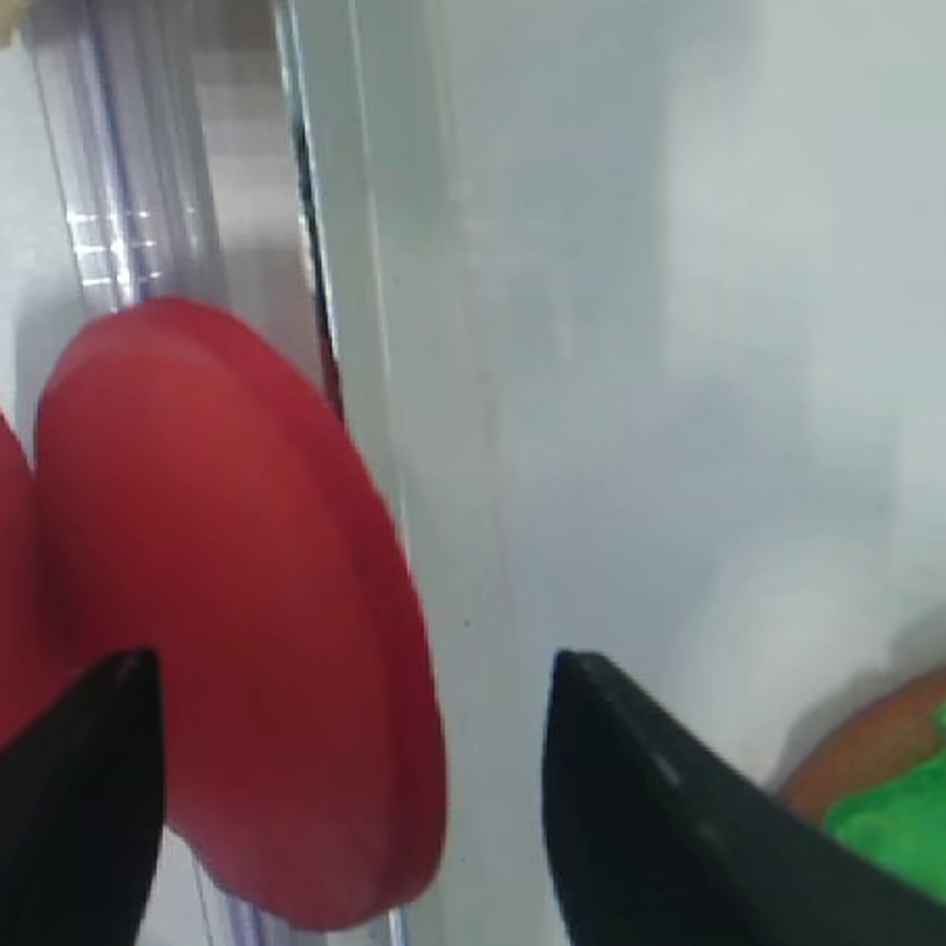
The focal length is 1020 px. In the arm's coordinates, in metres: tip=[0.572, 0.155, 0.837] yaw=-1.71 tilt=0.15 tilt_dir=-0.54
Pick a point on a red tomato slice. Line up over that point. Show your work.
Red tomato slice: pixel (207, 548)
Going straight down, the gripper lands at: (355, 691)
Offset right in the image ≈ -0.016 m
Offset up in the image ≈ 0.021 m
Image right, in the arm's axes = (cos(yaw), sin(yaw)) = (cos(-1.71), sin(-1.71)) = (-0.139, -0.990)
Image up, in the arm's axes = (-sin(yaw), cos(yaw)) = (0.990, -0.139)
Move = offset right * image right + offset up * image up = -0.016 * (-0.139, -0.990) + 0.021 * (0.990, -0.139) = (0.023, 0.013) m
New position = tip + move = (0.572, 0.155) + (0.023, 0.013) = (0.595, 0.168) m
Distance to move = sqrt(0.023^2 + 0.013^2) = 0.026 m
Lined up before the move (within 0.02 m)? 0.026 >= 0.02, so no
